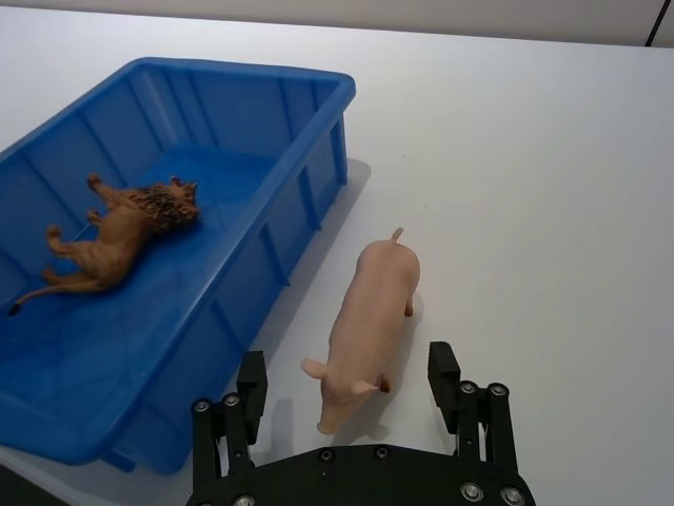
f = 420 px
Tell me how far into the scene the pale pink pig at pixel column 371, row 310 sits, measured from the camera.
Approximately 177 mm.
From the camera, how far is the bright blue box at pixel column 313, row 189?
Approximately 243 mm.
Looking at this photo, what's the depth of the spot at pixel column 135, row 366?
Approximately 145 mm.
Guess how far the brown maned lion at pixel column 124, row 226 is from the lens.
Approximately 259 mm.
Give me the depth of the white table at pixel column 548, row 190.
Approximately 279 mm.
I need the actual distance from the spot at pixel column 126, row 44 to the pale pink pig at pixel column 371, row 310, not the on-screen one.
Approximately 514 mm.
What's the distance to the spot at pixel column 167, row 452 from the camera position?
Approximately 172 mm.
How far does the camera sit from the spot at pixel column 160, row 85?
Approximately 310 mm.
